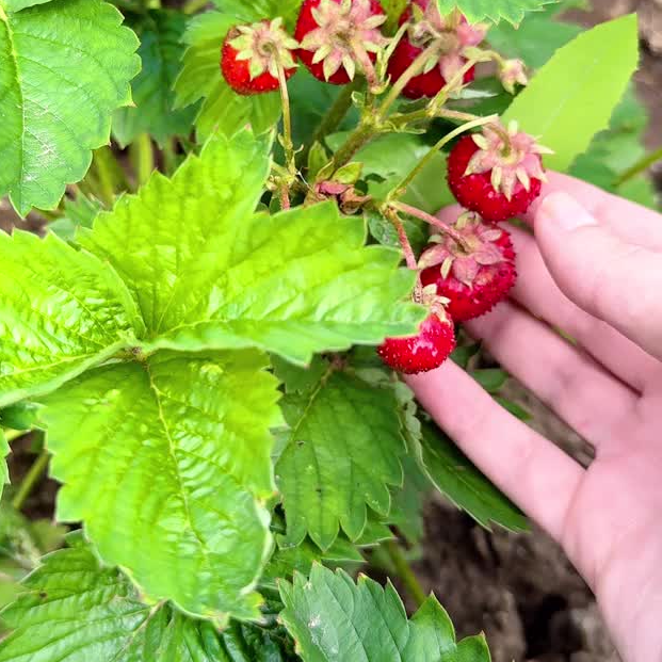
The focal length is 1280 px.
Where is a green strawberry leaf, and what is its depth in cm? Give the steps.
Pixel: (248, 264)
Endpoints: (98, 219), (420, 317)
Span in the image = sqrt((420 - 98)^2 + (317 - 219)^2) = 337 px
Actual span ≈ 5.6 cm
Depth = focal length * actual span / span in the image = 1280 * 5.6 / 337 = 21.3 cm
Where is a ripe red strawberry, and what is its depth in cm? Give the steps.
Pixel: (470, 265)
Endpoints: (462, 321), (478, 216)
Span in the image = sqrt((478 - 462)^2 + (321 - 216)^2) = 106 px
Actual span ≈ 2.1 cm
Depth = focal length * actual span / span in the image = 1280 * 2.1 / 106 = 25.4 cm
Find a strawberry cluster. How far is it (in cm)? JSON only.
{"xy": [472, 161], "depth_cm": 25.1}
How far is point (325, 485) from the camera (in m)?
0.27
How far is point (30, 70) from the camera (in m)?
0.24
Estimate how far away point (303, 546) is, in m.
0.27
